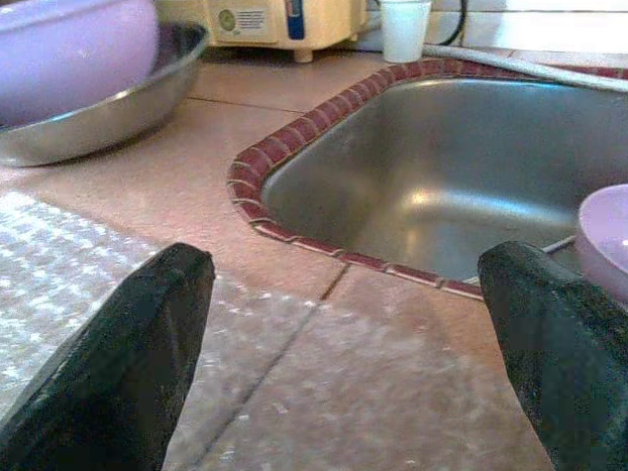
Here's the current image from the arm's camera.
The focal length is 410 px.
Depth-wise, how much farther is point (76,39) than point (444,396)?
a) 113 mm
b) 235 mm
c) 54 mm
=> a) 113 mm
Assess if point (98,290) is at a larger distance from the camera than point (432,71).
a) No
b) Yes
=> a) No
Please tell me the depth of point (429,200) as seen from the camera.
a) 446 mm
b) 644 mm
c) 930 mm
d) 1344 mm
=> a) 446 mm
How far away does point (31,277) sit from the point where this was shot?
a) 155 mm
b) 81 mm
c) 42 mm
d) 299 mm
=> a) 155 mm
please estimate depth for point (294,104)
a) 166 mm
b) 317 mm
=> b) 317 mm
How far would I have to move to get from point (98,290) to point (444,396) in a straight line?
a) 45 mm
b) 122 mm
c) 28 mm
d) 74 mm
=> b) 122 mm
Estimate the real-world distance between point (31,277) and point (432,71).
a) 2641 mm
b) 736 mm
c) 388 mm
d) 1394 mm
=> c) 388 mm
